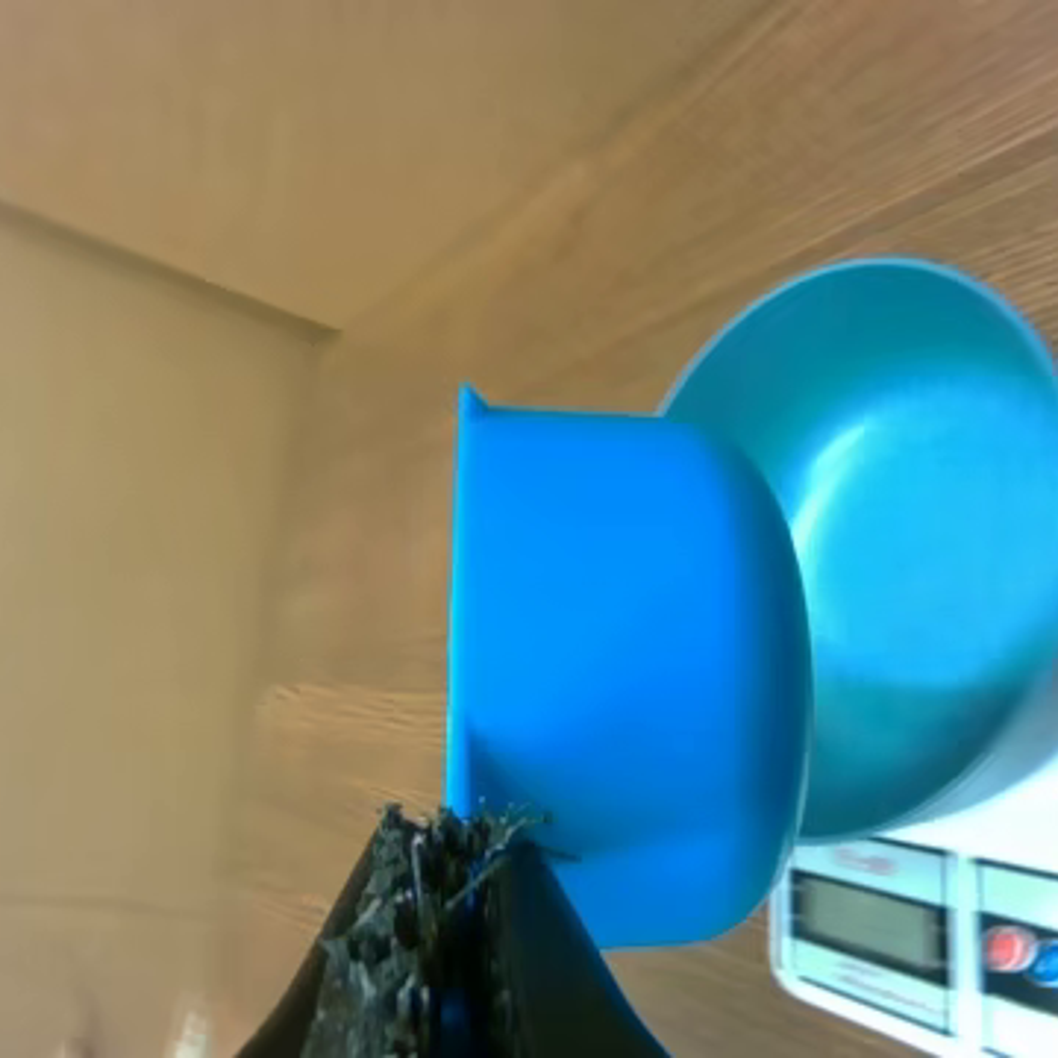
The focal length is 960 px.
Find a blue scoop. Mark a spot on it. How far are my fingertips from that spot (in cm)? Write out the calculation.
Where the fingertips would meet: at (477, 874), depth ≈ 9.5 cm
Blue scoop: at (627, 633), depth ≈ 10.5 cm
Forward = object depth − fingertip depth = 10.5 − 9.5 = 1.0 cm
Right of the fingertips ≈ 1.6 cm
Down from the fingertips ≈ -2.3 cm
Straight-line distance = √(forward² + right² + down²) = √(1.0² + 1.6² + (-2.3)²) = 3.0 cm
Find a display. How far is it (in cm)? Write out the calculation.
Pixel: (862, 921)
Edge pixels: (803, 903), (938, 942)
Apparent size = √((938 − 803)² + (942 − 903)²) = 141 px
Physical size ≈ 4.9 cm
Distance = focal length × physical size ÷ apparent size = 960 × 4.9 ÷ 141 = 33.4 cm
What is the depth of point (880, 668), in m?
0.315
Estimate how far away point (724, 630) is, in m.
0.106
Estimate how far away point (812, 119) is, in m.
0.453
